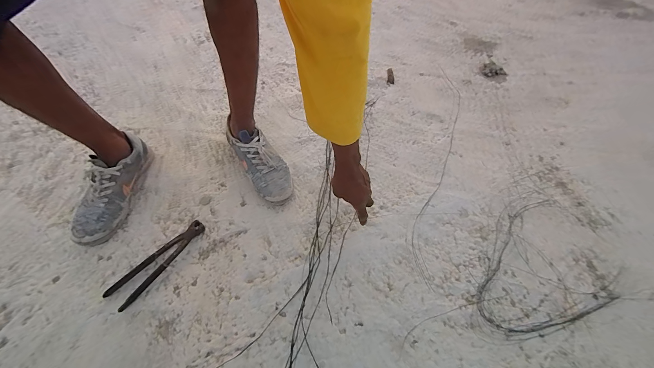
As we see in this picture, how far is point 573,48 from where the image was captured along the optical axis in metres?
1.16

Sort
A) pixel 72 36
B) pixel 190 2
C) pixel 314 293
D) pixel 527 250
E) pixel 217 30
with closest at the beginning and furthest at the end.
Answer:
pixel 217 30 → pixel 314 293 → pixel 527 250 → pixel 72 36 → pixel 190 2

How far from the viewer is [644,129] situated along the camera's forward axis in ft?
3.00

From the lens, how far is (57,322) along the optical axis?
0.54 metres

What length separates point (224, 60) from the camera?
565mm

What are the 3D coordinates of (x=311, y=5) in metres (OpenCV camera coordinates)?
(-0.015, -0.169, 0.266)

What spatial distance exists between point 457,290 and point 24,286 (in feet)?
2.94

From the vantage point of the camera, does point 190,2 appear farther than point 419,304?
Yes

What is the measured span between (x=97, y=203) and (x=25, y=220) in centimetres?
17.7

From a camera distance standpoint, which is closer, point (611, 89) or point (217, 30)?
point (217, 30)

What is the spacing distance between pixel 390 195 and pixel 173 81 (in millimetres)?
786

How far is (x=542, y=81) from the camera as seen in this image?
104.4cm

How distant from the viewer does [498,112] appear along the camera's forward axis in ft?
3.10

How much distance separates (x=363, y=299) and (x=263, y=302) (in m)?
0.21

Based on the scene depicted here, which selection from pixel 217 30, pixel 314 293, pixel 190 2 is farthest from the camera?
pixel 190 2

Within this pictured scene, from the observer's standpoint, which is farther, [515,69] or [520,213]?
[515,69]

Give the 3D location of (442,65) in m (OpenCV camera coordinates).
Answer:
(0.456, -0.467, 1.107)

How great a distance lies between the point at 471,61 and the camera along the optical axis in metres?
1.12

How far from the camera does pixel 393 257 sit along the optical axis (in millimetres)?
651

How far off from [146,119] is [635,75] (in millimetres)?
1747

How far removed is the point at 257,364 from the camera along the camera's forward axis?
20.32 inches

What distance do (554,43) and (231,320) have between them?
1544mm

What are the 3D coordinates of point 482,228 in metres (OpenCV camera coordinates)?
(0.389, 0.112, 0.703)
